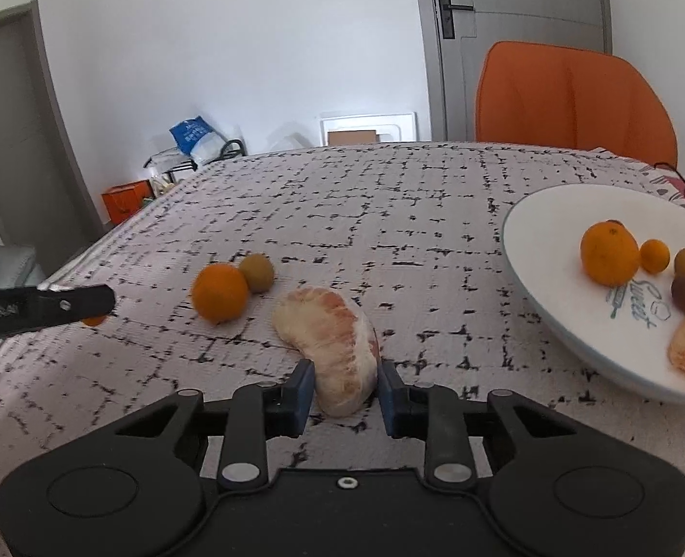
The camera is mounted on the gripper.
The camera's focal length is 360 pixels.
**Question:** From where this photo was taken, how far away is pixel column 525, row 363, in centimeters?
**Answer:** 16.2 cm

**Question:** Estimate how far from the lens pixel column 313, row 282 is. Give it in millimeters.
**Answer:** 245 mm

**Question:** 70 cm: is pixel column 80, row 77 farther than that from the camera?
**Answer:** yep

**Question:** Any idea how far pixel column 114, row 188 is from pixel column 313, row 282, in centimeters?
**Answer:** 267.4 cm

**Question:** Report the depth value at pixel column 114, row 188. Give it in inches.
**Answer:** 87.7 in

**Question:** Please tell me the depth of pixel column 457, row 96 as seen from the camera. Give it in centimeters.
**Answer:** 141.8 cm

